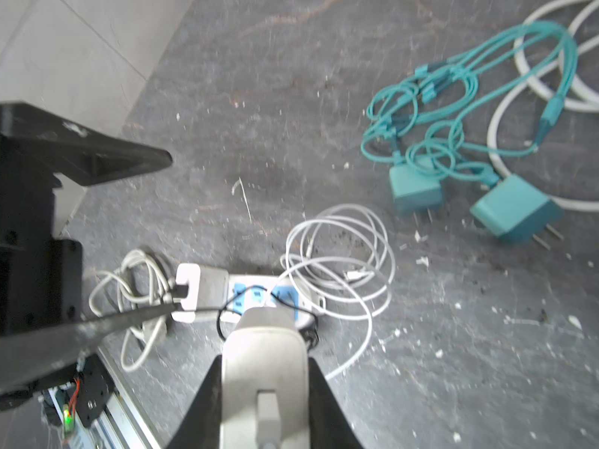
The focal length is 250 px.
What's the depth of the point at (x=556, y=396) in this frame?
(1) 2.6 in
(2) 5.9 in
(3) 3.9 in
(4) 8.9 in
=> 4
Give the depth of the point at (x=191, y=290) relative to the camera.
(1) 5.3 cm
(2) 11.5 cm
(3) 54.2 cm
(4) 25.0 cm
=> 4
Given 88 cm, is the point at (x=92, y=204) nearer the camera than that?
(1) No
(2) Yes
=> 2
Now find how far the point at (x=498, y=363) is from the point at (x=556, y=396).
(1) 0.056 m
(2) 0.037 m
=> 2
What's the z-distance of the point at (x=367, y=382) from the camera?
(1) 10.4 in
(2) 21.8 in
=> 1
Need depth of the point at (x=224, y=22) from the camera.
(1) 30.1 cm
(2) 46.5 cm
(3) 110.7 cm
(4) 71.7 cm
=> 2
